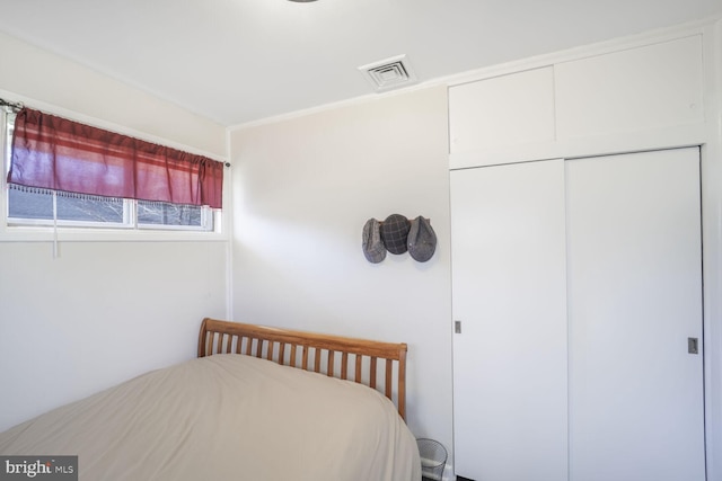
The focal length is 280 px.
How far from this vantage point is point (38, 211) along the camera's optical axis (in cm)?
156

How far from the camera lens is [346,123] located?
2104 millimetres

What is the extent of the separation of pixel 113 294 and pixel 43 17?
4.79ft

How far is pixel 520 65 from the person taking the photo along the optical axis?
5.45ft

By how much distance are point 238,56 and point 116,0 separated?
0.53 metres

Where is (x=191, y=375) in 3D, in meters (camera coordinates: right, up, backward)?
(-1.08, -0.86, -1.80)

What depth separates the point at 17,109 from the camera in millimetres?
1435

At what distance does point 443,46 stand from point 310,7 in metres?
0.73

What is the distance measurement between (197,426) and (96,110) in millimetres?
1924

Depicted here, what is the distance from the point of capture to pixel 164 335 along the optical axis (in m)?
2.06

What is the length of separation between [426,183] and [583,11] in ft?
3.48

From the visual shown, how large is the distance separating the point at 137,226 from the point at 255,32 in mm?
1494

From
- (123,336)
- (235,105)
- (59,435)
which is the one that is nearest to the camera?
(59,435)

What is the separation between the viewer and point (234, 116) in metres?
2.37

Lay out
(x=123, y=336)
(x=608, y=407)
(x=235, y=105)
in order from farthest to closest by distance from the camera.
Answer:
(x=235, y=105) → (x=123, y=336) → (x=608, y=407)

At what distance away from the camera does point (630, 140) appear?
4.76 feet

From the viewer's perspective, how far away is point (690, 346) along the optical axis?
1.38 metres

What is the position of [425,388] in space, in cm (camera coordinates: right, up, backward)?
(42, -96, -184)

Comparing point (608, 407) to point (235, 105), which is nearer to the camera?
point (608, 407)

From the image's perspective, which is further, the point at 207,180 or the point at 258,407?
the point at 207,180

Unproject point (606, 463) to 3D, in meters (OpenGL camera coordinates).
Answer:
(1.30, -1.18, -1.50)

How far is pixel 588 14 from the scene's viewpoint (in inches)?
52.1
